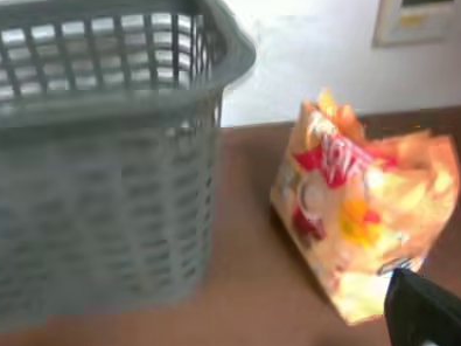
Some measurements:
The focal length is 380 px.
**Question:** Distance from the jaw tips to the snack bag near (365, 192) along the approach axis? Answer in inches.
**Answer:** ~8.4 inches

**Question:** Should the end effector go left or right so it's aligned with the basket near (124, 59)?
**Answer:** Left

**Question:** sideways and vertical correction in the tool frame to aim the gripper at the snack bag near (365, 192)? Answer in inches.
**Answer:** Right: 5.9 inches, down: 3.9 inches

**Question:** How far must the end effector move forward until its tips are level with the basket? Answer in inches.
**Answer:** ~16.6 inches

